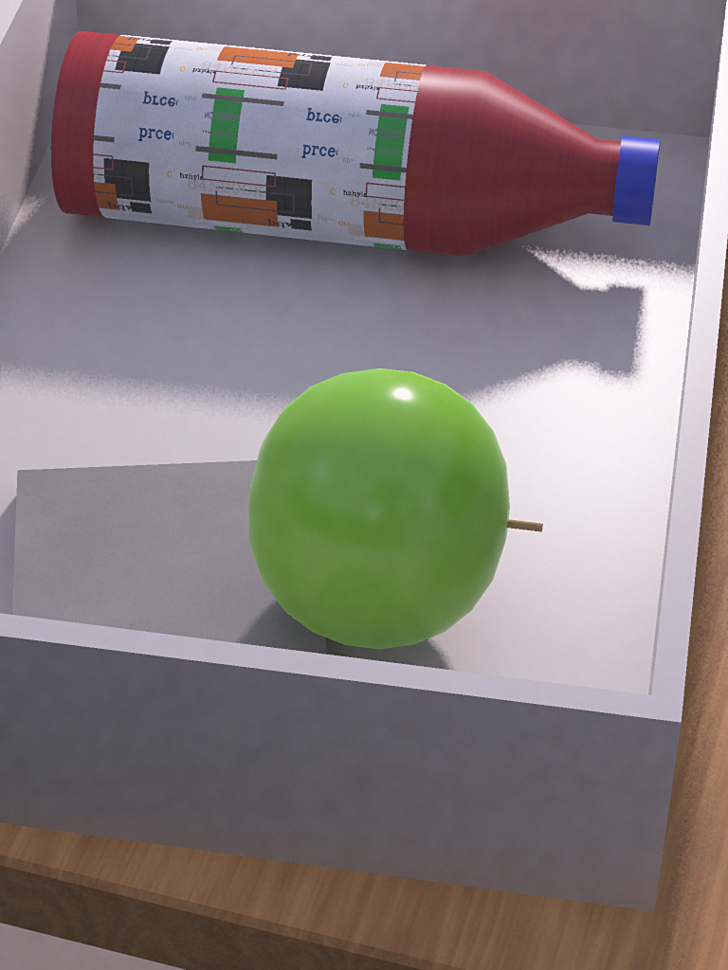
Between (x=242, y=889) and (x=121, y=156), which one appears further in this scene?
(x=121, y=156)

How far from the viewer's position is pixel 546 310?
879 mm

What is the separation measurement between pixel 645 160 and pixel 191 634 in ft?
0.805

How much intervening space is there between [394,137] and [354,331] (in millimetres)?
67

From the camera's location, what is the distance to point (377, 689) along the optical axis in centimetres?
64.6

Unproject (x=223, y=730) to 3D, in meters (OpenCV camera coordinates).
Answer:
(-0.037, 0.065, 0.666)

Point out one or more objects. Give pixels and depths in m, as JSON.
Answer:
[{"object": "bottle", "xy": [326, 148], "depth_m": 0.861}]

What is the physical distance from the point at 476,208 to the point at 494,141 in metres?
0.023

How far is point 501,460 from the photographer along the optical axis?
0.724 meters

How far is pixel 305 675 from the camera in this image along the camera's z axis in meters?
0.648

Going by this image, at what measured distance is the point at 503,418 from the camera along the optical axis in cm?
83.5

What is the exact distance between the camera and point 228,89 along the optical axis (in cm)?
86.8

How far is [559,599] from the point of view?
77.2cm

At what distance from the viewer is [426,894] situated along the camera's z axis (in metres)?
0.690

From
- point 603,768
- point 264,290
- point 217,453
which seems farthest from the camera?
point 264,290

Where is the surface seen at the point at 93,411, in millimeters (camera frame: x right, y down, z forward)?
(-89, -24, 835)

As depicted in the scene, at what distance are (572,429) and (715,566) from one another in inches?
2.91

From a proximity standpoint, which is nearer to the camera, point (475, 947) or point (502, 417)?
point (475, 947)
